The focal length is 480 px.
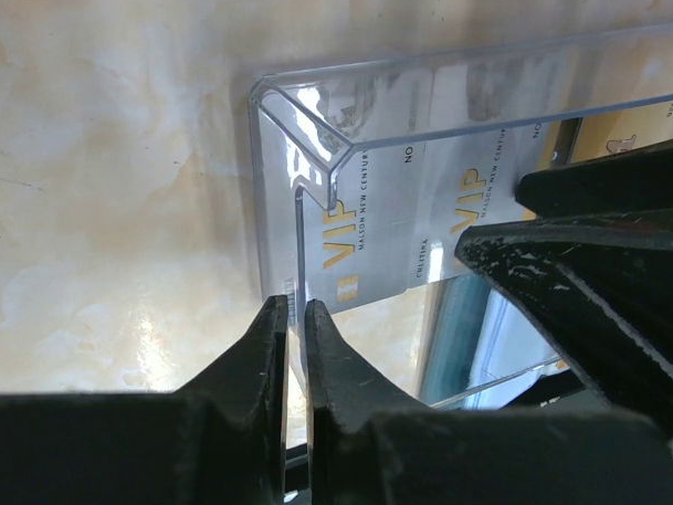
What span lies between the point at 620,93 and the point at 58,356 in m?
0.225

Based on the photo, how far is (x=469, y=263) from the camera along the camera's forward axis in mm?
166

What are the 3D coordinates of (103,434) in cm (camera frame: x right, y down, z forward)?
(-1.5, 1.2, 3.0)

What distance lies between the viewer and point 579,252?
0.445 feet

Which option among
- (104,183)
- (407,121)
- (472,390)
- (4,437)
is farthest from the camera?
(472,390)

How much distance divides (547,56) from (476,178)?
4.8 cm

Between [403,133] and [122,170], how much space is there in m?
0.088

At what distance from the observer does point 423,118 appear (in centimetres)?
15.7

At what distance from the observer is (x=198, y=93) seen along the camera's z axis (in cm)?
13.2

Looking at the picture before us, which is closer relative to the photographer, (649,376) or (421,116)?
(649,376)

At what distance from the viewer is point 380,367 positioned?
0.238 m

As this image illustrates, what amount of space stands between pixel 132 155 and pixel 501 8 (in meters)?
0.127

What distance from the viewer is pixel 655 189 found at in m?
0.158

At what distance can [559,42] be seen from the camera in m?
0.177

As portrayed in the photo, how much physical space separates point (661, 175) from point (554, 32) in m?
0.062

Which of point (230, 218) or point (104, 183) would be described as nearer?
point (104, 183)

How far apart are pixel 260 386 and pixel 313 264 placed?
8.7cm

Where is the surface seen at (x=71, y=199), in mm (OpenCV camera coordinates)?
(-77, -15, 131)

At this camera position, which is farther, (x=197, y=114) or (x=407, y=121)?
(x=407, y=121)

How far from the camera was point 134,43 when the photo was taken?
0.118 metres

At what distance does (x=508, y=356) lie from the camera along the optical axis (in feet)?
0.792

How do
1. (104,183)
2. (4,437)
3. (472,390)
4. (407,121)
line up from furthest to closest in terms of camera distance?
(472,390), (407,121), (104,183), (4,437)

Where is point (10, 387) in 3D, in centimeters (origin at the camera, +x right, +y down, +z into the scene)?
(-11.2, 4.6, 15.4)
